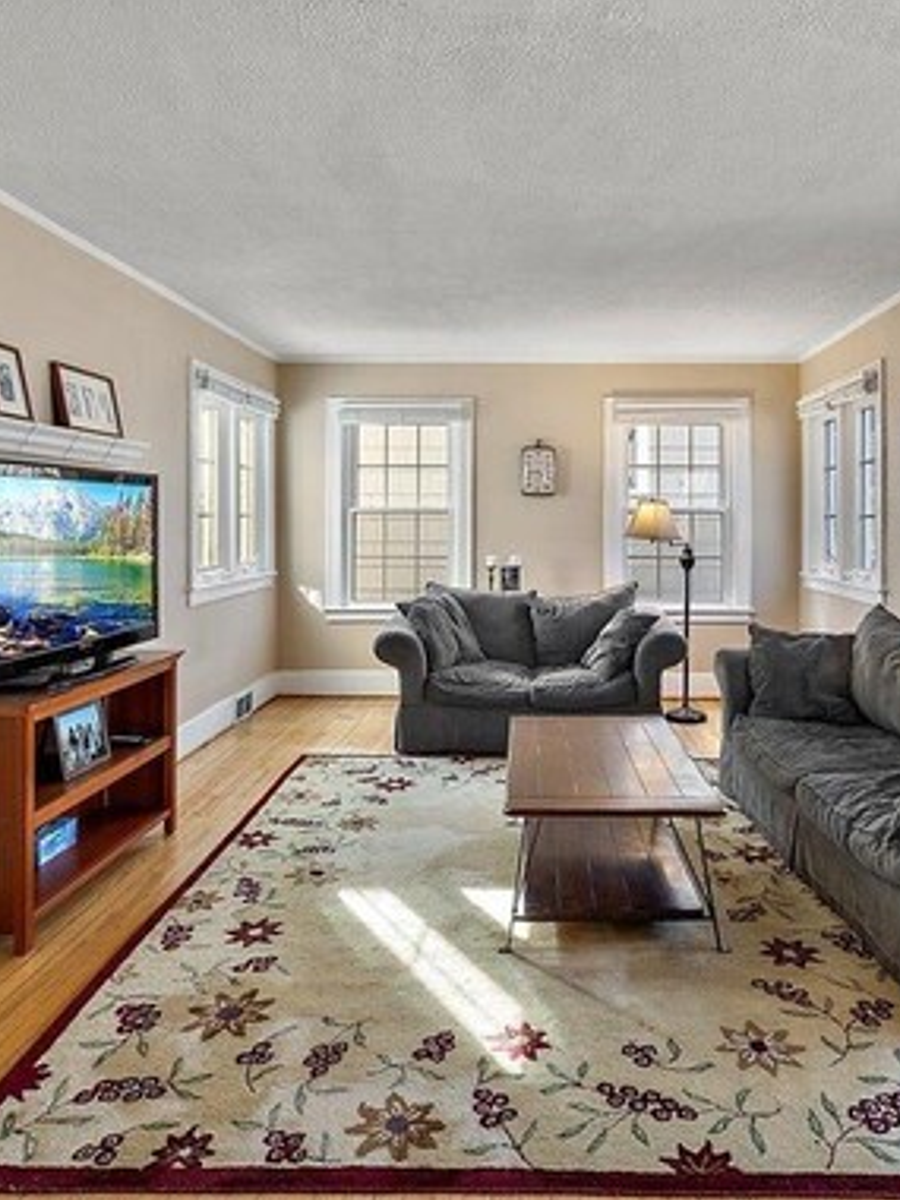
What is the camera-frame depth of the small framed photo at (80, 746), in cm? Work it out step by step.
Opposite edges: (79, 706), (79, 776)
True size parallel to the image plane ≈ 24.3 cm
Apparent size = 776 - 706 = 70 px
Focal length ≈ 870 px
Distance from the camera = focal length * true size / apparent size = 870 * 24.3 / 70 = 302.0 cm
